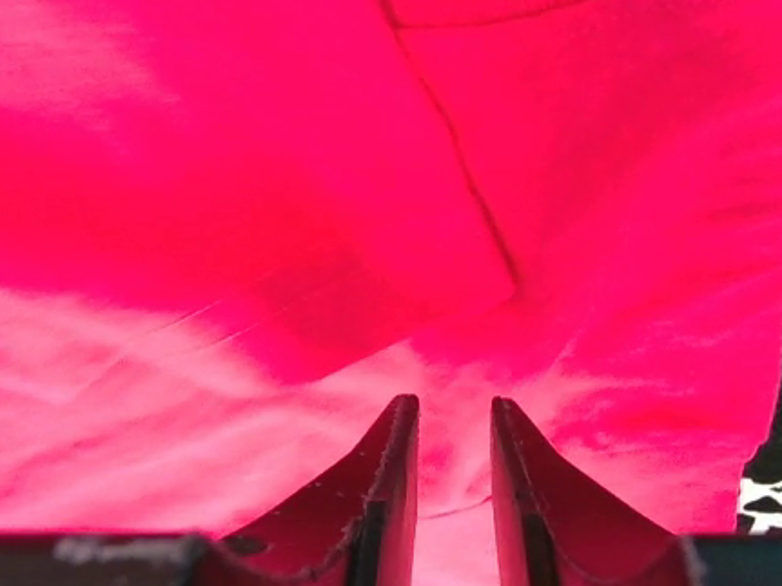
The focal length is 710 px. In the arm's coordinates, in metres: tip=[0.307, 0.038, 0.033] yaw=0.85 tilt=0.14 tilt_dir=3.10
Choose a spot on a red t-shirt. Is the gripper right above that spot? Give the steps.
Red t-shirt: at (249, 160)
Spot straight below the gripper: (462, 326)
Error right in the picture: about -0.041 m
Error up in the picture: about 0.045 m
Picture right, in the arm's axes = (cos(yaw), sin(yaw)) = (cos(0.85), sin(0.85)) = (0.660, 0.751)
Picture up, in the arm's axes = (-sin(yaw), cos(yaw)) = (-0.751, 0.660)
Move = error right * picture right + error up * picture up = -0.041 * (0.660, 0.751) + 0.045 * (-0.751, 0.660) = (-0.061, -0.001) m
New position = tip + move = (0.307, 0.038) + (-0.061, -0.001) = (0.246, 0.037) m
Distance to move = sqrt((-0.061)^2 + (-0.001)^2) = 0.061 m
Lined up (within 0.02 m)? 0.061 >= 0.02, so no
